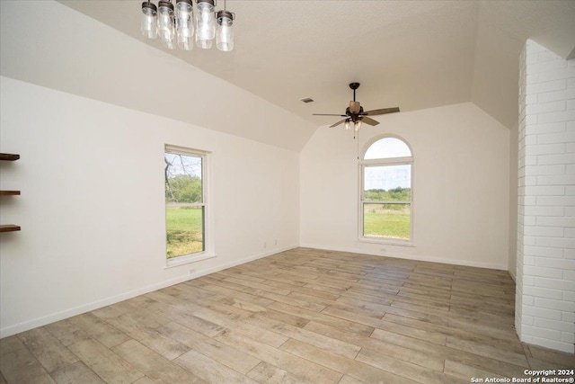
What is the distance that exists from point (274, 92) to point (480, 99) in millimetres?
3424

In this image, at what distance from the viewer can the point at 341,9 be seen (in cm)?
239

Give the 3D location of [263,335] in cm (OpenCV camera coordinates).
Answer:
(-23, 138, 253)

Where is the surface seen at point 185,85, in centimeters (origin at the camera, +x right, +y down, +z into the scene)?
(-139, -144, 360)

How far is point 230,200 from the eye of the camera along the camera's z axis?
5008mm

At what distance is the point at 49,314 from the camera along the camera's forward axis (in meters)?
2.78

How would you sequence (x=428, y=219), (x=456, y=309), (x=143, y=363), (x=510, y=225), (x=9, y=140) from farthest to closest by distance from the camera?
1. (x=428, y=219)
2. (x=510, y=225)
3. (x=456, y=309)
4. (x=9, y=140)
5. (x=143, y=363)

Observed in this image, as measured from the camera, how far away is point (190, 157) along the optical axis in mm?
4480

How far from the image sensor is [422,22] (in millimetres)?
2566

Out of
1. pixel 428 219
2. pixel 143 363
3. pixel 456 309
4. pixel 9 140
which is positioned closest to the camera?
pixel 143 363

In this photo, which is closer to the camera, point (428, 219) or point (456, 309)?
point (456, 309)

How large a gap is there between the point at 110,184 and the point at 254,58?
7.78ft

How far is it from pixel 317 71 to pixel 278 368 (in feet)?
11.2

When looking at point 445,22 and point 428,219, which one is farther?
point 428,219

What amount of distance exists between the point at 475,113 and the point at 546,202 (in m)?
3.20

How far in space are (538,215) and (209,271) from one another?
4.34 meters

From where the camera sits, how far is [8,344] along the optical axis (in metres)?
2.38

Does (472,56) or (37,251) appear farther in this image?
(472,56)

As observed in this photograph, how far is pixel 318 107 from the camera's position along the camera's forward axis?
16.8 ft

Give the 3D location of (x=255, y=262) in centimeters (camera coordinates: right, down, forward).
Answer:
(-64, 142, 534)

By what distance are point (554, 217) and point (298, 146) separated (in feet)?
16.6

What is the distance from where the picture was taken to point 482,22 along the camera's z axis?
2.52 metres

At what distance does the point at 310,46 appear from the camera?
2986 mm
